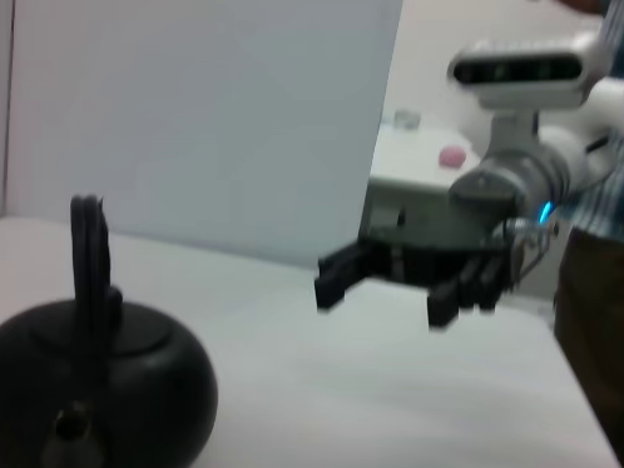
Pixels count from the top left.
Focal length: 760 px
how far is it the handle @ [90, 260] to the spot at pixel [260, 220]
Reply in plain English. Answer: The actual distance between the handle @ [90, 260] and the spot at pixel [260, 220] is close to 47.8 cm.
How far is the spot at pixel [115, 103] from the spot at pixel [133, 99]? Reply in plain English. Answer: Between the spot at pixel [115, 103] and the spot at pixel [133, 99], the distance is 2.0 cm.
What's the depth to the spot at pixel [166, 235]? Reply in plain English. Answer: Seen from the camera, the spot at pixel [166, 235] lies at a depth of 85.9 cm.
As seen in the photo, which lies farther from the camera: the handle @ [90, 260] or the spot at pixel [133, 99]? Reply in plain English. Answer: Of the handle @ [90, 260] and the spot at pixel [133, 99], the more remote from the camera is the spot at pixel [133, 99].
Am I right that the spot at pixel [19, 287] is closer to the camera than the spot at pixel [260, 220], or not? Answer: Yes.
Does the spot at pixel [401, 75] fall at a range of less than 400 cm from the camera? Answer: Yes.
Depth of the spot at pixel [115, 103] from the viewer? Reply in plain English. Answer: In this image, the depth of the spot at pixel [115, 103] is roughly 82.1 cm.
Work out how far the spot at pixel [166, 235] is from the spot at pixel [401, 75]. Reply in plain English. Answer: Measured in 3D, the distance from the spot at pixel [166, 235] to the spot at pixel [401, 75] is 191.1 cm.
